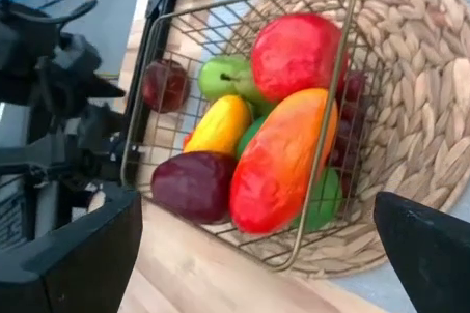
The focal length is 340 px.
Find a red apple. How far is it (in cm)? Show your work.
Pixel: (297, 53)
Edge pixels: (286, 14), (306, 88)
Size in the image = √((306 - 286)² + (88 - 14)²) = 77 px
Physical size ≈ 6.4 cm
Distance from the camera = focal length × physical size / size in the image = 340 × 6.4 / 77 = 28.3 cm
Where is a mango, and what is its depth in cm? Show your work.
Pixel: (281, 169)
Edge pixels: (257, 233), (292, 93)
Size in the image = √((292 - 257)² + (233 - 93)²) = 144 px
Physical size ≈ 10.9 cm
Distance from the camera = focal length × physical size / size in the image = 340 × 10.9 / 144 = 25.7 cm
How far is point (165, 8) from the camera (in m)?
0.661
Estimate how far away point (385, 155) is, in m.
0.319
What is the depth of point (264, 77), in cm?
28.4
